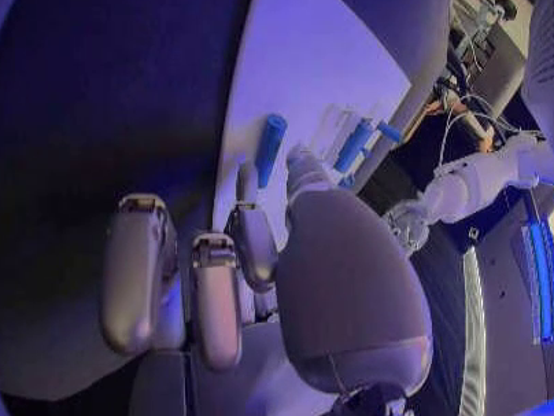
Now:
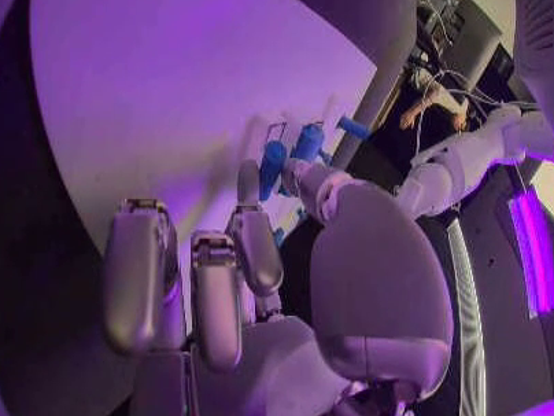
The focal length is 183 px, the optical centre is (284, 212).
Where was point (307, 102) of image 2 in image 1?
[363, 100]
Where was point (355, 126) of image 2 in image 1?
[391, 131]
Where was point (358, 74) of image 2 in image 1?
[393, 86]
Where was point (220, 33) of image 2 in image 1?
[334, 40]
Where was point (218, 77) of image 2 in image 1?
[326, 66]
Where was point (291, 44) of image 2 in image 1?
[363, 56]
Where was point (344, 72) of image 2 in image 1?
[389, 82]
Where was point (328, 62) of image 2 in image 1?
[380, 73]
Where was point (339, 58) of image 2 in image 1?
[387, 71]
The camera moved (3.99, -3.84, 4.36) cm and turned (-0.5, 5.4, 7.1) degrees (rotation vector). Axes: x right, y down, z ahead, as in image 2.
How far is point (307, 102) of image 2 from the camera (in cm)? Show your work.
Match in image 1: (363, 100)
Lens distortion: too large to triangulate
Estimated depth ≈ 15.3 cm
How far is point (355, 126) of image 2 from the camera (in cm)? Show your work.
Match in image 1: (391, 131)
Lens distortion: too large to triangulate
Estimated depth ≈ 23.3 cm
